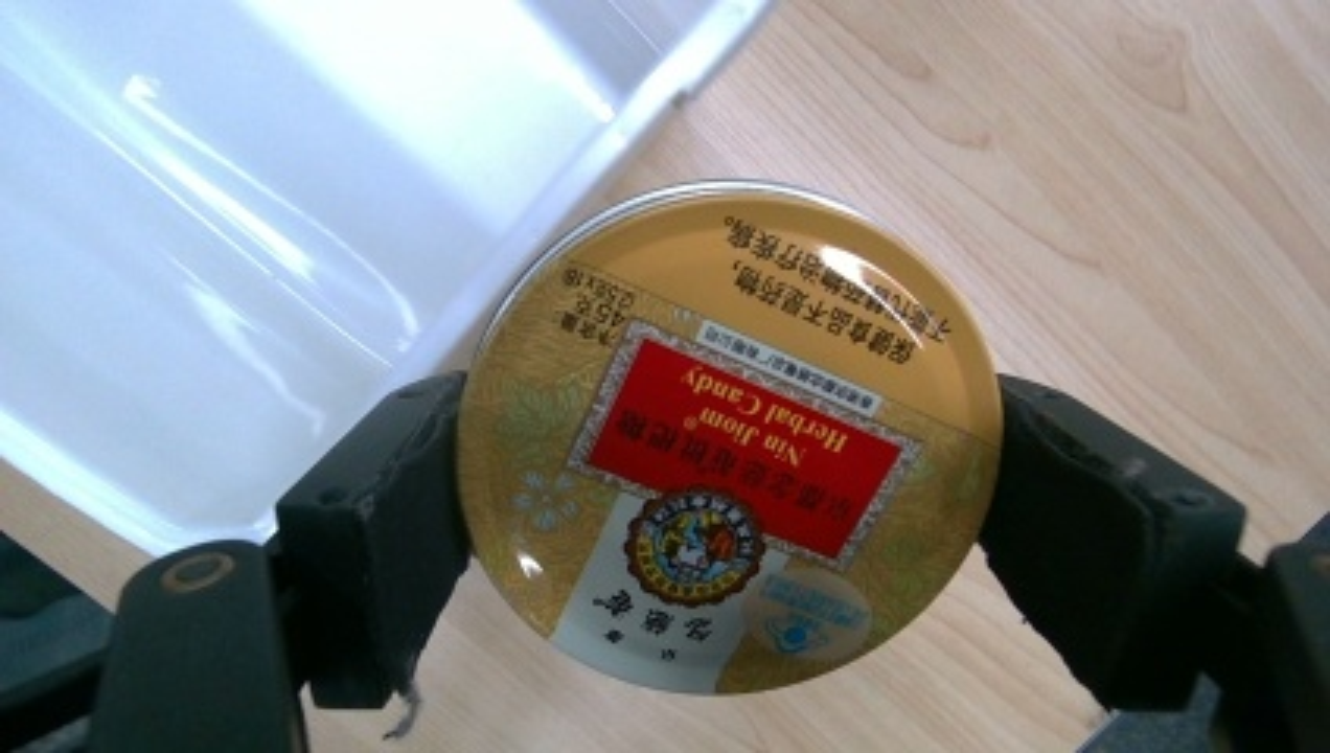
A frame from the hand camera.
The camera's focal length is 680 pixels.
the round gold candy tin near (x=726, y=456) how wide
(Unit: inches) Tell me briefly. -> 2.5 inches
Estimate the camera's range to the round gold candy tin near (x=726, y=456). (Unit: inches) Tell me briefly. -> The depth is 3.1 inches.
